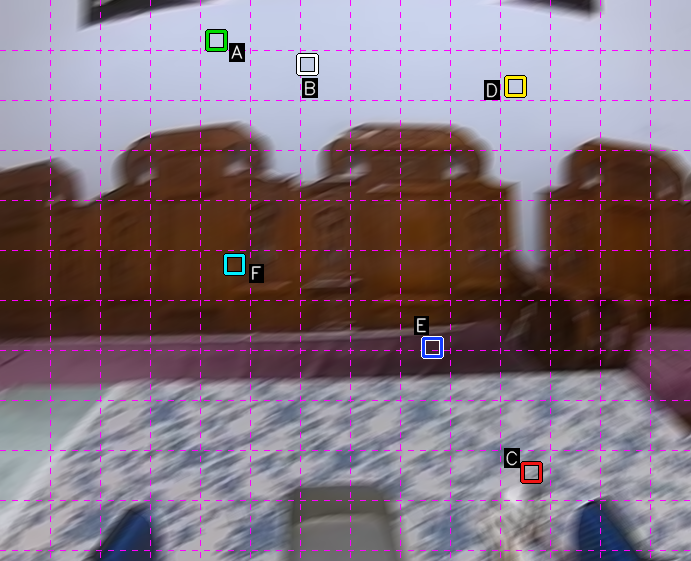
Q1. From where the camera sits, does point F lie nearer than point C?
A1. nope

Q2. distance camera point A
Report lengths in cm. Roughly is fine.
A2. Somewhere near 156 centimetres.

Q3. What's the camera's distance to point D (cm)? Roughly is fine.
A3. That's 158 centimetres.

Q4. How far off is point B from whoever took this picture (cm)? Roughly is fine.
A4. The depth is 158 centimetres.

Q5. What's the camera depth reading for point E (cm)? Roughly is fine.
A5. Roughly 143 centimetres from the viewpoint.

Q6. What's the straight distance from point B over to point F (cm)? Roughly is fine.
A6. Roughly 70 centimetres in a straight line.

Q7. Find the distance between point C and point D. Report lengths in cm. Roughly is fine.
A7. It comes to 135 centimetres.

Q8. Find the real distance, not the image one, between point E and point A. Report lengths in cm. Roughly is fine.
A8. Somewhere around 124 centimetres.

